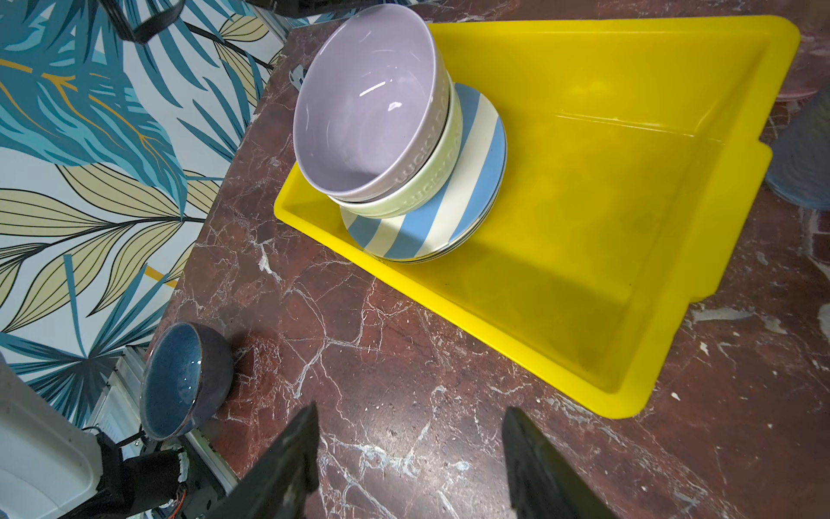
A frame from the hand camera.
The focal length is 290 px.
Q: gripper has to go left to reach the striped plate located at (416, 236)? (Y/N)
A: N
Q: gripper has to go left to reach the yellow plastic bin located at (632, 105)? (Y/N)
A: N
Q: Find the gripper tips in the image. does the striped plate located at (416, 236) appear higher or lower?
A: higher
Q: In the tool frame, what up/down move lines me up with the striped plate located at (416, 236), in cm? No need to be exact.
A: down 4 cm
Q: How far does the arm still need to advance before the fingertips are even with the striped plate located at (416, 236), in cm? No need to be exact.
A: about 22 cm
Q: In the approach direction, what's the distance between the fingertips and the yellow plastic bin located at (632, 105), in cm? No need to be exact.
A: about 22 cm
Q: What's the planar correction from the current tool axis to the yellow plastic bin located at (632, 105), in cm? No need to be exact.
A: right 20 cm, up 8 cm
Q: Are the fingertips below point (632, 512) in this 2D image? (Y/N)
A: N
